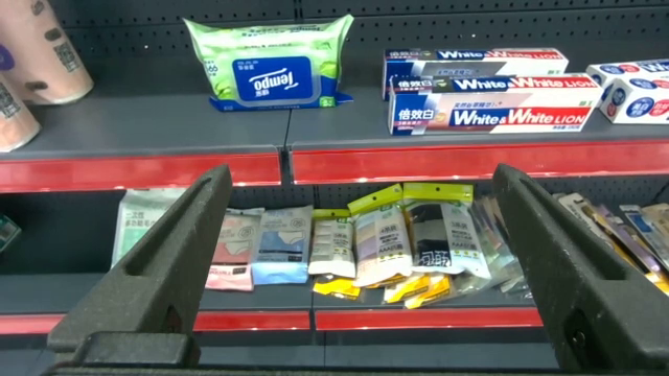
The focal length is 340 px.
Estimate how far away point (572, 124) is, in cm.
38.9
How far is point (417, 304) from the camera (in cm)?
66.0
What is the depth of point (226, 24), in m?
0.58
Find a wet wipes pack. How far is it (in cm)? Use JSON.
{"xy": [273, 64], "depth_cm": 40.6}
